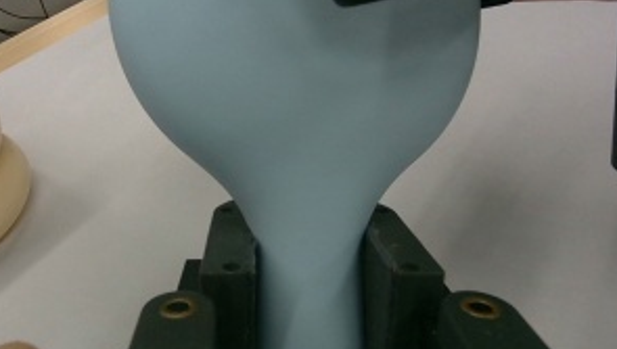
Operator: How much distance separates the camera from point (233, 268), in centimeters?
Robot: 7.2
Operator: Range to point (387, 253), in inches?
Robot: 3.0
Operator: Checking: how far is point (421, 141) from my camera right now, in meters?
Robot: 0.080
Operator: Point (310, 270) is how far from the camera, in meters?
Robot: 0.080
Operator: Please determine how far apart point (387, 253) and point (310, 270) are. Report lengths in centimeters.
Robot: 1.4
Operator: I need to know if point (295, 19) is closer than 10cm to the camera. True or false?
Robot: true
